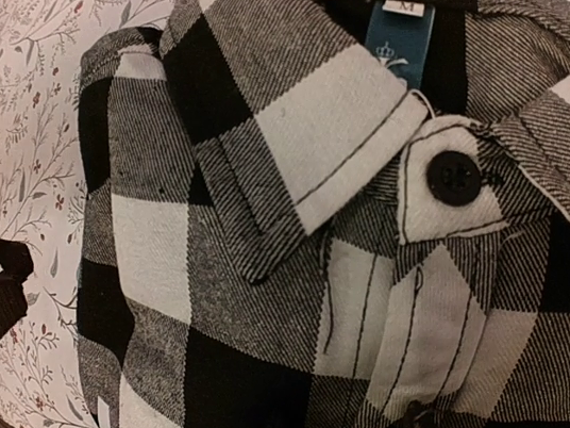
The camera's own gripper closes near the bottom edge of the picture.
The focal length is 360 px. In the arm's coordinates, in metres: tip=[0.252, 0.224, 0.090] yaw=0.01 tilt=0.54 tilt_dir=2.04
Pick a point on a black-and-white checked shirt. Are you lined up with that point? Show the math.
Black-and-white checked shirt: pixel (285, 261)
Where the gripper would land: (342, 418)
Error right in the picture ≈ -0.006 m
Error up in the picture ≈ 0.046 m
Picture right, in the arm's axes = (cos(yaw), sin(yaw)) = (cos(0.01), sin(0.01)) = (1.000, 0.010)
Picture up, in the arm's axes = (-sin(yaw), cos(yaw)) = (-0.010, 1.000)
Move = error right × picture right + error up × picture up = -0.006 × (1.000, 0.010) + 0.046 × (-0.010, 1.000) = (-0.006, 0.046) m
Target = tip + move = (0.252, 0.224) + (-0.006, 0.046) = (0.246, 0.270) m
Length of the move = √((-0.006)² + 0.046²) = 0.046 m
Lined up (within 0.02 m)? 0.046 ≥ 0.02, so no
